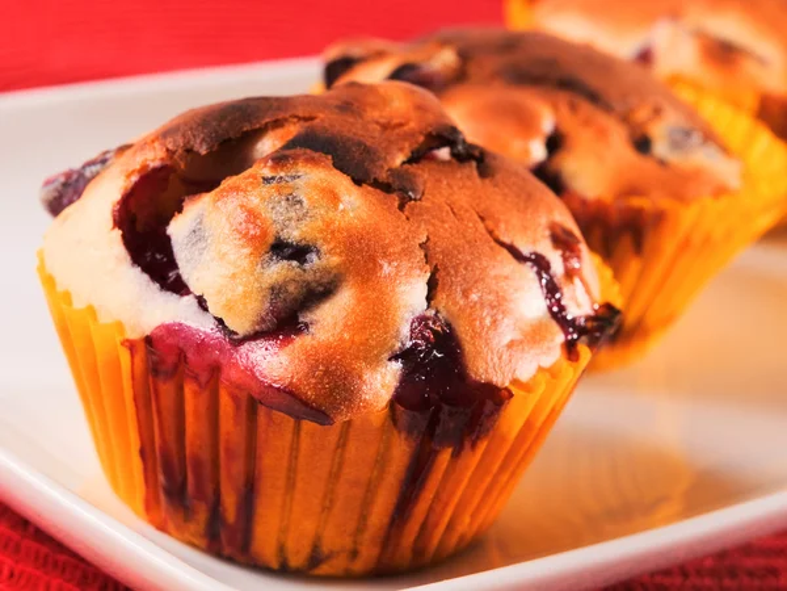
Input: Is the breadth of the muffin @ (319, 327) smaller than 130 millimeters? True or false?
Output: True.
